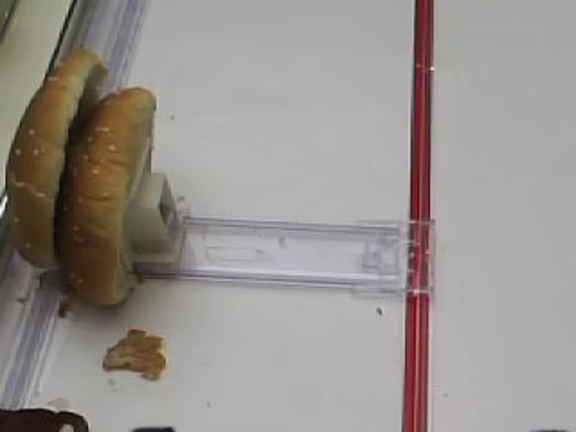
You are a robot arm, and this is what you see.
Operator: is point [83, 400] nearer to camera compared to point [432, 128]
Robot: yes
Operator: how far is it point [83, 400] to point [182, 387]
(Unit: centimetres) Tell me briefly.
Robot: Straight line: 4.0 cm.
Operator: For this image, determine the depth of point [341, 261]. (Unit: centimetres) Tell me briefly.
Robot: Close to 39.8 cm.
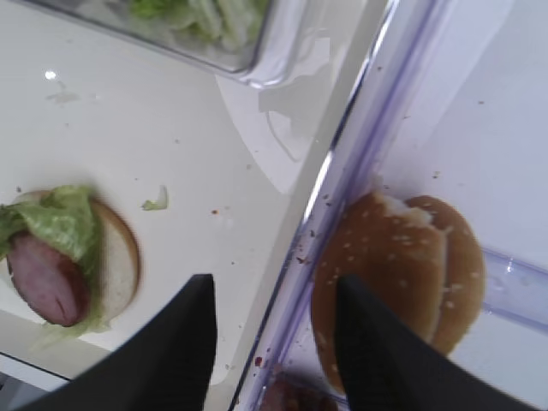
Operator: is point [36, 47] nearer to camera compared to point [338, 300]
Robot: no
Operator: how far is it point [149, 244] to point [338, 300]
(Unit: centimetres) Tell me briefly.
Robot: Straight line: 17.1 cm.
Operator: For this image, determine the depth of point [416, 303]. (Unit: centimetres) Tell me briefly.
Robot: Close to 14.0 cm.
